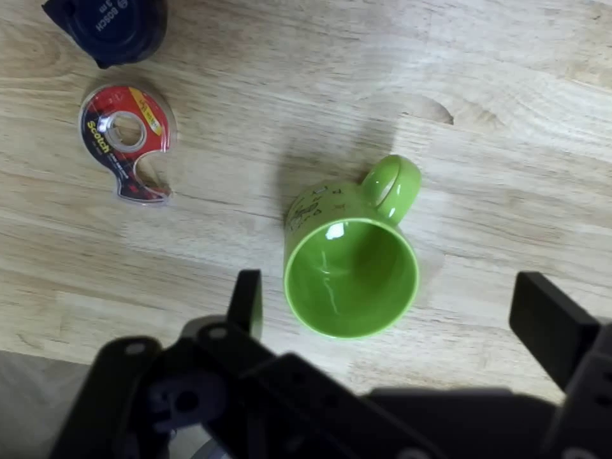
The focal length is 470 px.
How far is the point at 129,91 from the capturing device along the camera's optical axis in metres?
0.32

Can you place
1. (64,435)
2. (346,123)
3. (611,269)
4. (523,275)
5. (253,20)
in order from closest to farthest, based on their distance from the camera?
1. (64,435)
2. (523,275)
3. (253,20)
4. (346,123)
5. (611,269)

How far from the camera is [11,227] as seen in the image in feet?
1.22

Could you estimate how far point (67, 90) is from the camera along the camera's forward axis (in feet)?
1.11

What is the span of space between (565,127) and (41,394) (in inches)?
55.05

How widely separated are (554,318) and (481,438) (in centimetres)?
6.5

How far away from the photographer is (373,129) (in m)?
0.35

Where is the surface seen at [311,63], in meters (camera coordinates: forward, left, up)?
(0.335, -0.004, 0.119)

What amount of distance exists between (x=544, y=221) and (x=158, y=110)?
1.025ft

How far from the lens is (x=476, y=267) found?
39.7cm

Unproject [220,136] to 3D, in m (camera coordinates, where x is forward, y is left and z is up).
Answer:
(0.351, 0.064, 0.070)

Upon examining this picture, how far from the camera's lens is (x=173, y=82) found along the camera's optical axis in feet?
1.11

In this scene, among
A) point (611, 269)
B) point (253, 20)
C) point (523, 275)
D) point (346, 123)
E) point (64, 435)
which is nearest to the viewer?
point (64, 435)

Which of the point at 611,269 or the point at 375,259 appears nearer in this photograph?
the point at 375,259

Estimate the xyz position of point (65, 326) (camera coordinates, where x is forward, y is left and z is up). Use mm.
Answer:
(406, 209, -85)

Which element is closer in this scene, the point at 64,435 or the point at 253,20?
the point at 64,435

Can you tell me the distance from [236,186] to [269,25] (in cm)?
11.9

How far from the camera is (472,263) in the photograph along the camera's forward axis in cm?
39.5

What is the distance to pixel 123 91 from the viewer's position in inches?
12.68

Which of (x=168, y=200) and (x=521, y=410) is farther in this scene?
(x=168, y=200)

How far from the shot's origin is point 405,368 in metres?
0.43

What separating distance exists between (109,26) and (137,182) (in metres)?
0.11

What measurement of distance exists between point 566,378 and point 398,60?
263 millimetres
